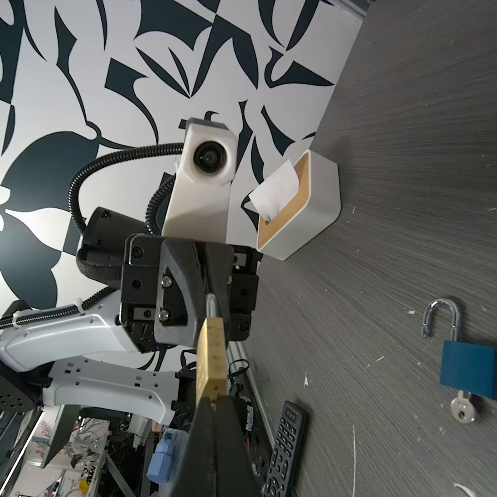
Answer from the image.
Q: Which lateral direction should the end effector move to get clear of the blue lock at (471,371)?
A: left
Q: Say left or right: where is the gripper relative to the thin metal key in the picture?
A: left
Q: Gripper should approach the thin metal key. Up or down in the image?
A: down
